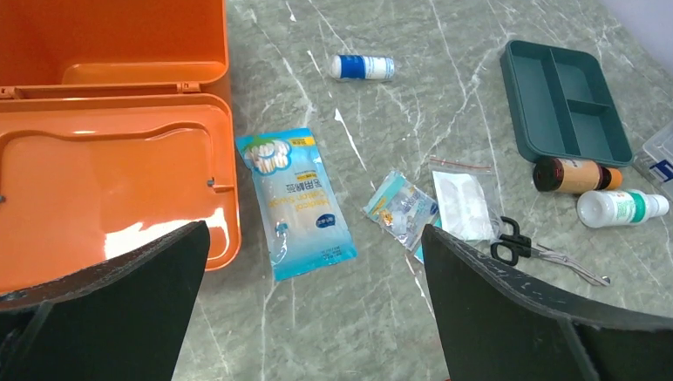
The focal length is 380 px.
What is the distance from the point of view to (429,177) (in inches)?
18.90

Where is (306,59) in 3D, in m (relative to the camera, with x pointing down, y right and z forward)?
(-0.188, -0.044, 0.540)

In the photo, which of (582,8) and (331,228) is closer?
(331,228)

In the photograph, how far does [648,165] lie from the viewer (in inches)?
20.44

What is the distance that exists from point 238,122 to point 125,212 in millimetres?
195

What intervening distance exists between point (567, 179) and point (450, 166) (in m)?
0.140

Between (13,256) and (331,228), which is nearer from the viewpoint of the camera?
(13,256)

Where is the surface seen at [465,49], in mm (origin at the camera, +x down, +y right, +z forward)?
(-227, 206, 604)

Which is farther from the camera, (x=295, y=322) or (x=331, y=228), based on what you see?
(x=331, y=228)

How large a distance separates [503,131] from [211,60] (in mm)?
418

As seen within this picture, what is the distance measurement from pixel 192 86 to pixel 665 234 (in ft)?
1.980

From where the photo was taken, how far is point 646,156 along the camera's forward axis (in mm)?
519

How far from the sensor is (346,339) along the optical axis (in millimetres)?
376

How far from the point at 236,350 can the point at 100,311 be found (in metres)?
0.307

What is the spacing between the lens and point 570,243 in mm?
469

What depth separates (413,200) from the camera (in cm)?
44.6

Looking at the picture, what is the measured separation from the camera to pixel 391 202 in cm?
43.7

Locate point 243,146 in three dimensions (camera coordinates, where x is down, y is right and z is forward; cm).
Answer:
(-5.1, -11.0, 44.2)

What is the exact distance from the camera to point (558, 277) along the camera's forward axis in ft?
1.457

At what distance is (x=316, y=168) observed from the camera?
0.449m

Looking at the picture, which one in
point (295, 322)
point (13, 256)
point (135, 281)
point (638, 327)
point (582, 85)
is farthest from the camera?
point (582, 85)

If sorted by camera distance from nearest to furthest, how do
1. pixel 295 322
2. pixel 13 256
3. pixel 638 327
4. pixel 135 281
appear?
pixel 638 327
pixel 135 281
pixel 13 256
pixel 295 322

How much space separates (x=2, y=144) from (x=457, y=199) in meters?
0.460
